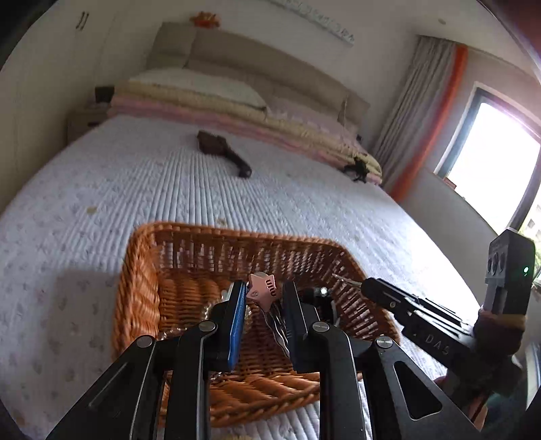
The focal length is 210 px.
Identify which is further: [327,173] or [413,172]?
[413,172]

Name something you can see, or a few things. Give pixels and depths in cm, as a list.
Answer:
- pink star-shaped hair clip [263,291]: 12.2 cm

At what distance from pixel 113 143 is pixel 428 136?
2.28 m

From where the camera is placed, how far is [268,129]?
945mm

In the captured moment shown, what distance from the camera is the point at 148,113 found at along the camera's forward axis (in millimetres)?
691

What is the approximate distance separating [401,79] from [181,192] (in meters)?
2.55

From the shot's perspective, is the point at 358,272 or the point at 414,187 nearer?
the point at 358,272

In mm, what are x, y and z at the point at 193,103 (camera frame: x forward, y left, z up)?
(765, 325, 574)

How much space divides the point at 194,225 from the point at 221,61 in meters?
1.46

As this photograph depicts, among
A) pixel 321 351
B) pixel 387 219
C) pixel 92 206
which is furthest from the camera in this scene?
pixel 387 219

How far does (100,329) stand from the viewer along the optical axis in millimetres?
140

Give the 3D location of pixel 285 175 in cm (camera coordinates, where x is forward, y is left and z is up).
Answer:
(67.0, -6.3, 18.6)

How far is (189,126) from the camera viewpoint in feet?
2.47

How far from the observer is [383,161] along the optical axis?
1.85 meters

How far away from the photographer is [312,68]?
4.107 feet

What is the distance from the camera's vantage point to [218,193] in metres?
0.42

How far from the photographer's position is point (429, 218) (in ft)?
4.81

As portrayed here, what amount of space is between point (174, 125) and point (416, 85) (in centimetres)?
234.2
